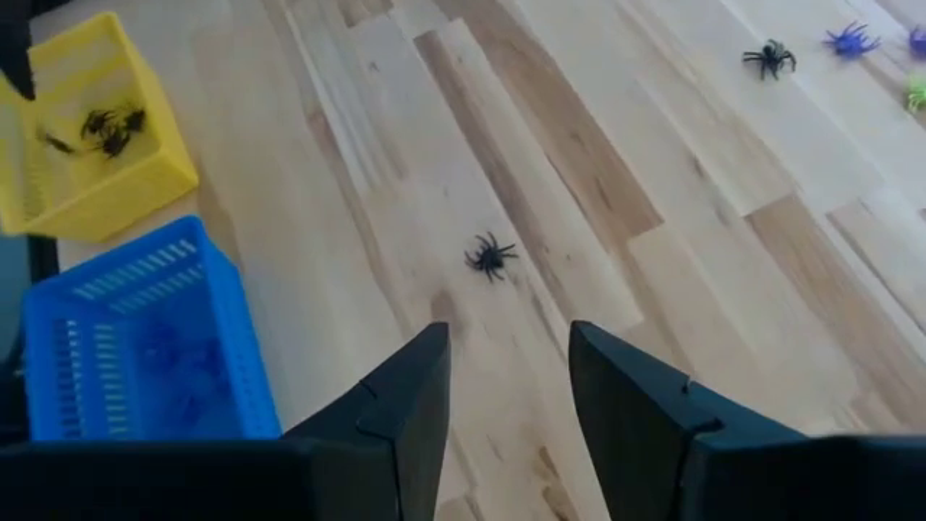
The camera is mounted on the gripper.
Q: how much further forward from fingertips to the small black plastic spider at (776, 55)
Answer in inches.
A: Approx. 10.5in.
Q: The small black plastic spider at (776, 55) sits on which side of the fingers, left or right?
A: Right.
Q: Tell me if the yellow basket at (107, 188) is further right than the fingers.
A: No.
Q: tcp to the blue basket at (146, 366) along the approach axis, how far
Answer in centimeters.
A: Approx. 17.0cm.
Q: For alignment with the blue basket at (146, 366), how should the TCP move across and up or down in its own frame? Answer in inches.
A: Left by 9.0in and down by 4.7in.
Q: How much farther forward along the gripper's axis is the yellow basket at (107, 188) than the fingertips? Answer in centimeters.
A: Approx. 20.1cm.
